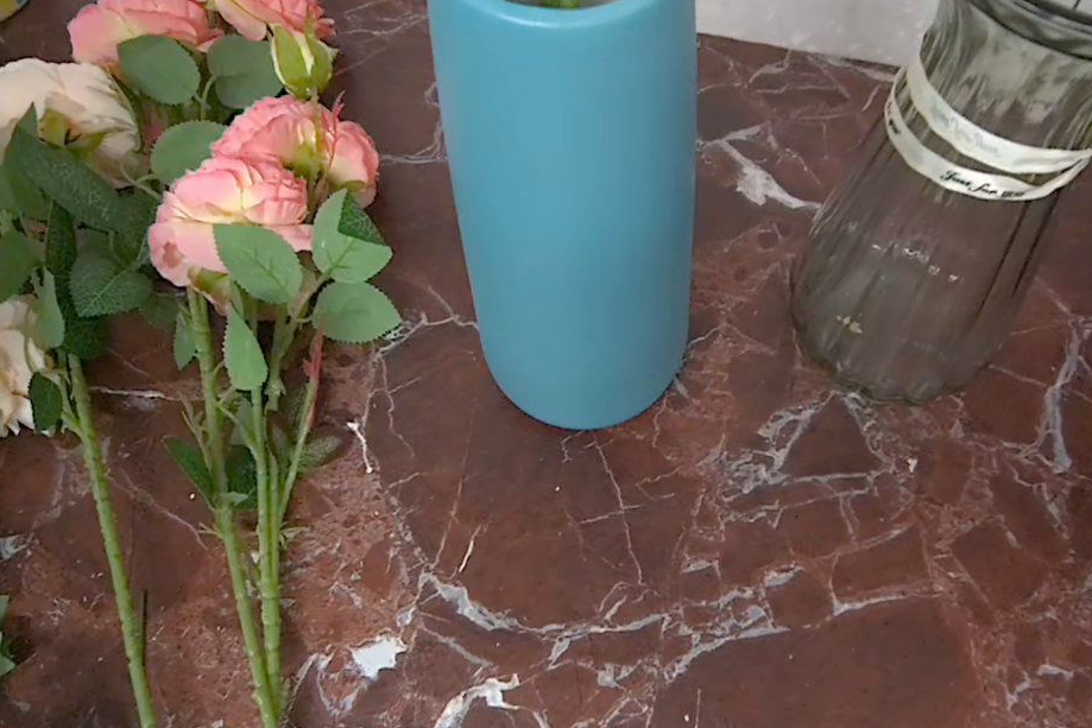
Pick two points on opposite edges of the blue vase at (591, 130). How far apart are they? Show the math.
Physical span ≈ 7.7 cm
Edges: (446, 142), (696, 122)
Span in pixels = √((696 - 446)² + (142 - 122)²) = 251 px
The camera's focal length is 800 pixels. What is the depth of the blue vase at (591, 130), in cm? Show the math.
Depth = focal length × physical span / span in pixels = 800 × 7.7 / 251 = 24.5 cm
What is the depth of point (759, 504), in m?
0.371
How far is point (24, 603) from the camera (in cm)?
34.8
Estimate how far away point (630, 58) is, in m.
0.209
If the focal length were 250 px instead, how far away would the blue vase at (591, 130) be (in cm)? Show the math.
Depth = focal length × physical span / span in pixels = 250 × 7.7 / 251 = 7.7 cm
